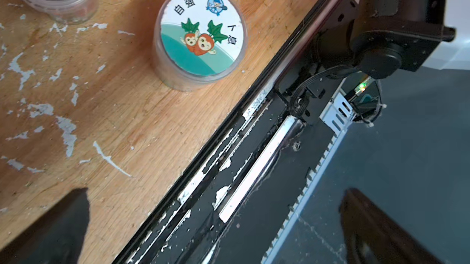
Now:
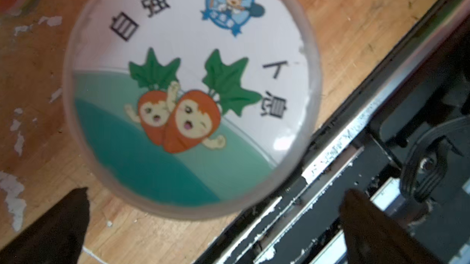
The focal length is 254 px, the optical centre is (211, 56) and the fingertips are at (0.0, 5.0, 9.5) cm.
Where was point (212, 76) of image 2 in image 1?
[210, 29]
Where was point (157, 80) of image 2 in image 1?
[191, 29]
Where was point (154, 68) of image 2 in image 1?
[190, 24]
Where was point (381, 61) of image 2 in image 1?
[276, 53]
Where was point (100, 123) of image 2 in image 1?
[171, 43]
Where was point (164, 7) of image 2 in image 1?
[193, 4]
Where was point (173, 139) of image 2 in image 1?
[197, 50]
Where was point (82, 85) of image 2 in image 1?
[164, 29]
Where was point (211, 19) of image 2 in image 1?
[209, 9]
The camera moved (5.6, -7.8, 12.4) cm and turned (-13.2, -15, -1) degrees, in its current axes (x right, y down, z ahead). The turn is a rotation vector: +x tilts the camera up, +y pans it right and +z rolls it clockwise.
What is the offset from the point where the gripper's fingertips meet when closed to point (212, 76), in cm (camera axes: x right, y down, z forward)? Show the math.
Same point in image 1: (210, 29)
Lens distortion: small
With the camera's turn undone = (210, 29) rotated by (13.2, 15, 1) degrees = (281, -35)
Disparity in y = -35 − 76 = -111 px
Pixels from centre = -35 − 56 = -91 px
Depth = (focal length × move down − pixels from centre × move ahead) / disparity = (254 × (-7.8) − (-91) × 12.4) / (-111) = (-1981.2 − (-1128.4)) / (-111) = -852.8 / (-111) = 7.7 cm
Right of the camera = (x − centre x) × depth / focal length = (212 − 211) × 7.7 / 254 = 0.0 cm
Down from the camera = (y − centre y) × depth / focal length = (76 − 56) × 7.7 / 254 = 0.6 cm
Offset = (right, down, depth) − fingertips = (0.0, 0.6, 7.7) − (0.0, 5.0, 9.5) = (0.0, -4.4, -1.8) cm
Between the fingers? no
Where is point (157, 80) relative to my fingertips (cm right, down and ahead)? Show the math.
Same point in image 1: (191, 29)
Lens distortion: small
With the camera's turn undone = (191, 29) rotated by (13.2, 15, 1) degrees = (260, -34)
Disparity in y = -34 − 80 = -114 px
Pixels from centre = -34 − 56 = -90 px
Depth = (focal length × move down − pixels from centre × move ahead) / disparity = (254 × (-7.8) − (-90) × 12.4) / (-114) = (-1981.2 − (-1116)) / (-114) = -865.2 / (-114) = 7.6 cm
Right of the camera = (x − centre x) × depth / focal length = (157 − 211) × 7.6 / 254 = -1.6 cm
Down from the camera = (y − centre y) × depth / focal length = (80 − 56) × 7.6 / 254 = 0.7 cm
Offset = (right, down, depth) − fingertips = (-1.6, 0.7, 7.6) − (0.0, 5.0, 9.5) = (-1.6, -4.3, -1.9) cm
Between the fingers? no
